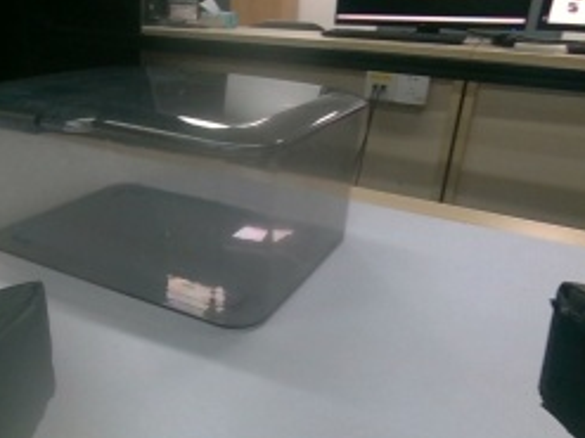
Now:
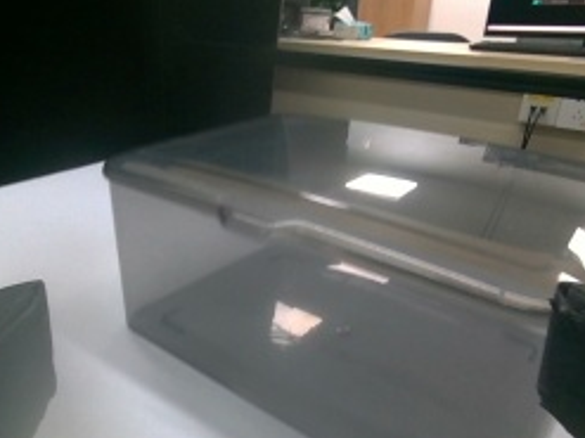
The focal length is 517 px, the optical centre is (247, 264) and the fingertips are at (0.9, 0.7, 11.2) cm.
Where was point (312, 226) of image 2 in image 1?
[100, 120]
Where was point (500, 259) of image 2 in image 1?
[231, 129]
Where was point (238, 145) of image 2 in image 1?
[63, 81]
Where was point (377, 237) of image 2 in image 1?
[146, 123]
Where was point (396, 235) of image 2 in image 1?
[161, 121]
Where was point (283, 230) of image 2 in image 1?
[77, 123]
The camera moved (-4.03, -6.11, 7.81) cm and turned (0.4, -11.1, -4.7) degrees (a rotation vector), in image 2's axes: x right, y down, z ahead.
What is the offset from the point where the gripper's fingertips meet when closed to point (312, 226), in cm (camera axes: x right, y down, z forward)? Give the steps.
Match in image 1: (100, 120)
Lens distortion: small
Without the rotation = (100, 120) rotated by (-0.4, 11.1, 4.7) degrees = (215, 121)
Parallax in y = 121 − 226 = -105 px
Pixels from centre = 121 − 264 = -143 px
Depth = (focal length × move down − pixels from centre × move ahead) ÷ parallax = (517 × (-6.11) − (-143) × 7.81) ÷ (-105) = (-3158.87 − (-1116.83)) ÷ (-105) = -2042.04 ÷ (-105) = 19.4 cm
Right of the camera = (x − centre x) × depth ÷ focal length = (312 − 247) × 19.4 ÷ 517 = 2.4 cm
Down from the camera = (y − centre y) × depth ÷ focal length = (226 − 264) × 19.4 ÷ 517 = -1.4 cm
Offset = (right, down, depth) − fingertips = (2.4, -1.4, 19.4) − (0.9, 0.7, 11.2) = (1.5, -2.1, 8.2) cm
Between the fingers? no
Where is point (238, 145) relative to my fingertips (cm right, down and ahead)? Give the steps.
Match in image 1: (63, 81)
Lens distortion: small
Without the rotation = (63, 81) rotated by (-0.4, 11.1, 4.7) degrees = (184, 83)
Parallax in y = 83 − 145 = -62 px
Pixels from centre = 83 − 264 = -181 px
Depth = (focal length × move down − pixels from centre × move ahead) ÷ parallax = (517 × (-6.11) − (-181) × 7.81) ÷ (-62) = (-3158.87 − (-1413.61)) ÷ (-62) = -1745.26 ÷ (-62) = 28.1 cm
Right of the camera = (x − centre x) × depth ÷ focal length = (238 − 247) × 28.1 ÷ 517 = -0.5 cm
Down from the camera = (y − centre y) × depth ÷ focal length = (145 − 264) × 28.1 ÷ 517 = -6.5 cm
Offset = (right, down, depth) − fingertips = (-0.5, -6.5, 28.1) − (0.9, 0.7, 11.2) = (-1.4, -7.2, 16.9) cm
Between the fingers? no
